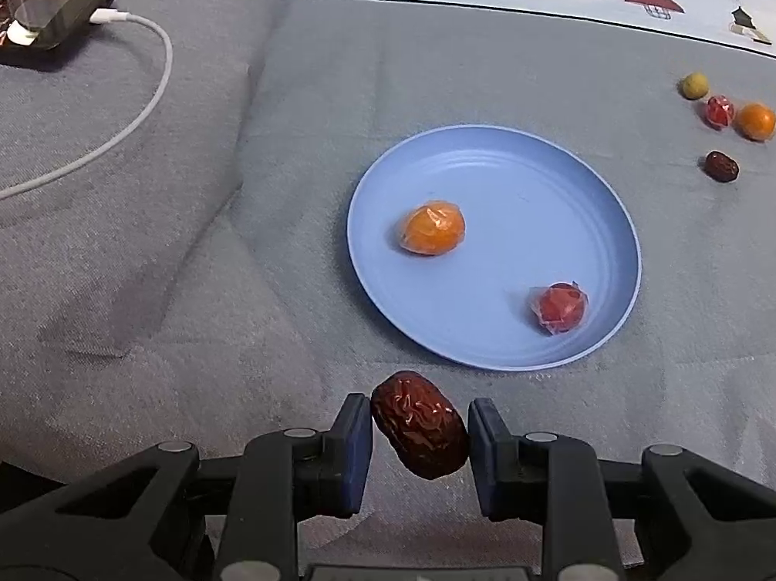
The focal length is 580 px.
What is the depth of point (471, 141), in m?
0.42
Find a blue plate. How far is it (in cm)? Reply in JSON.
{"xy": [544, 219], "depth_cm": 40.4}
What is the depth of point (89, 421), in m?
0.20
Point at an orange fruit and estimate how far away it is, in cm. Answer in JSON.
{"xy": [754, 122], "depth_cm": 47.6}
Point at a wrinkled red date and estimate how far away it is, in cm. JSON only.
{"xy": [424, 428], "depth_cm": 13.5}
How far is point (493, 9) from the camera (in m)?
0.56
